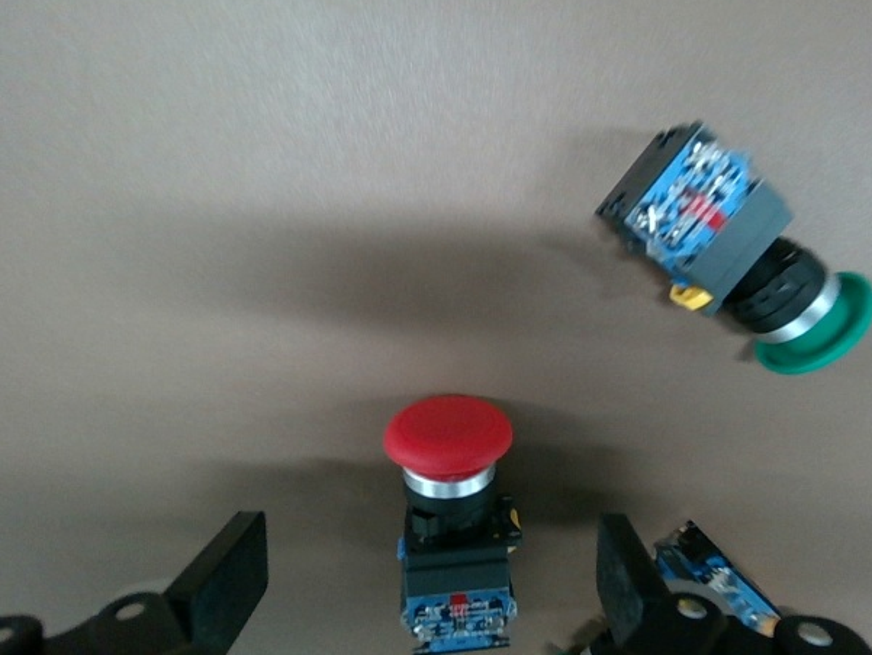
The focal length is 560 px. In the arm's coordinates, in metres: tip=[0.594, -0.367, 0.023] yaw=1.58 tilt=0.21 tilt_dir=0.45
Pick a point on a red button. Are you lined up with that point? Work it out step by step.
Red button: at (454, 517)
Spot straight below the gripper: (432, 515)
Error right in the image: about 0.007 m
Error up in the image: about -0.001 m
Image right, in the arm's axes = (cos(yaw), sin(yaw)) = (cos(1.58), sin(1.58)) = (-0.009, 1.000)
Image up, in the arm's axes = (-sin(yaw), cos(yaw)) = (-1.000, -0.009)
Move = error right * image right + error up * image up = 0.007 * (-0.009, 1.000) + (-0.001) * (-1.000, -0.009) = (0.001, 0.007) m
Goal = tip + move = (0.594, -0.367) + (0.001, 0.007) = (0.595, -0.360) m
Distance to move = sqrt(0.001^2 + 0.007^2) = 0.007 m
Lined up (within 0.02 m)? 0.007 < 0.02, so yes
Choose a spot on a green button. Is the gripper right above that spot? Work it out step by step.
Green button: at (740, 254)
Spot straight below the gripper: (432, 515)
Error right in the image: about 0.090 m
Error up in the image: about 0.076 m
Image right, in the arm's axes = (cos(yaw), sin(yaw)) = (cos(1.58), sin(1.58)) = (-0.009, 1.000)
Image up, in the arm's axes = (-sin(yaw), cos(yaw)) = (-1.000, -0.009)
Move = error right * image right + error up * image up = 0.090 * (-0.009, 1.000) + 0.076 * (-1.000, -0.009) = (-0.077, 0.089) m
Goal = tip + move = (0.594, -0.367) + (-0.077, 0.089) = (0.517, -0.278) m
Distance to move = sqrt((-0.077)^2 + 0.089^2) = 0.118 m
Lined up (within 0.02 m)? 0.118 >= 0.02, so no
